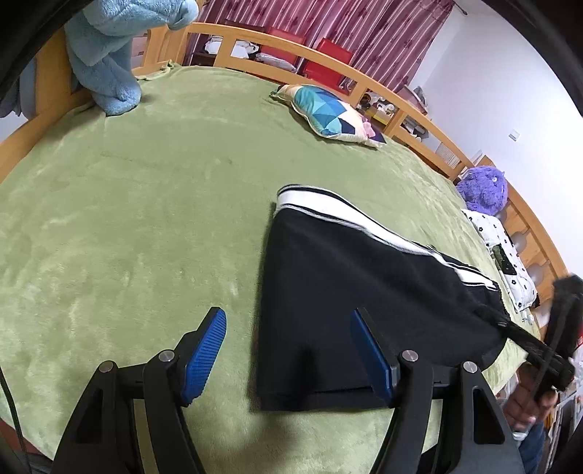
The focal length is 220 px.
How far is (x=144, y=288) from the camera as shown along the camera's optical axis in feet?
0.553

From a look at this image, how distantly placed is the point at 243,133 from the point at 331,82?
196.0 cm

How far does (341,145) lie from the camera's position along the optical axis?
610mm

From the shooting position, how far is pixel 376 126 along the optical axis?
1588 millimetres

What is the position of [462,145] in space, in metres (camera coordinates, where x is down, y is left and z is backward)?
(-0.938, -1.533, -1.336)

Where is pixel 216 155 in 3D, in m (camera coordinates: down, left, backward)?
(-0.161, 0.118, -0.335)

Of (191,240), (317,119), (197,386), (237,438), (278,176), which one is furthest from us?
(317,119)

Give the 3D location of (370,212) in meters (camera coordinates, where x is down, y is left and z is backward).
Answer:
(-0.078, -0.161, -0.411)

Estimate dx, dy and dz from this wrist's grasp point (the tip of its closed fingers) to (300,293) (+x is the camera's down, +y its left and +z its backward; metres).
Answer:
(0.003, -0.012, -0.073)

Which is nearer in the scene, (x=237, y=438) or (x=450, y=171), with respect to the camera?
(x=237, y=438)

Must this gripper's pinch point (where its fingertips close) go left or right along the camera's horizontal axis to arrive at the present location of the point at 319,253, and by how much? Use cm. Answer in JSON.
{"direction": "right", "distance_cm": 3.4}

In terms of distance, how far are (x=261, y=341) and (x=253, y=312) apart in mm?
34

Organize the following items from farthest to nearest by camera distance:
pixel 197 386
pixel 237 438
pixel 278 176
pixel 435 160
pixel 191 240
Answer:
1. pixel 435 160
2. pixel 278 176
3. pixel 191 240
4. pixel 237 438
5. pixel 197 386

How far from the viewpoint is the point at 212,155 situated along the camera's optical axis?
331mm

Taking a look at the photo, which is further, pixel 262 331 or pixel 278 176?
pixel 278 176

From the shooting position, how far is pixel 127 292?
158 millimetres

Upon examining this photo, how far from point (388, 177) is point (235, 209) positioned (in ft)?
1.766

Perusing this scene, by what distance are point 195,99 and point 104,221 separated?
1.602 ft

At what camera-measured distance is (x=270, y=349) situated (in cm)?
16.6

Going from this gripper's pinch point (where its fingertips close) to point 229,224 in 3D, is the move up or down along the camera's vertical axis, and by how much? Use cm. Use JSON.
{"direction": "up", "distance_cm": 6.8}

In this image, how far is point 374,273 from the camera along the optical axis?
0.784 ft

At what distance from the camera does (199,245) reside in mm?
221

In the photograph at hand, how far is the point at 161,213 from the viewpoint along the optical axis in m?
0.226

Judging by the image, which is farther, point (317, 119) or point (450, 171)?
point (450, 171)

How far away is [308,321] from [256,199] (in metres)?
0.186

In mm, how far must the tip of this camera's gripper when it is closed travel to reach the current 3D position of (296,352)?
57

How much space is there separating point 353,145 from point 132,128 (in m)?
0.637
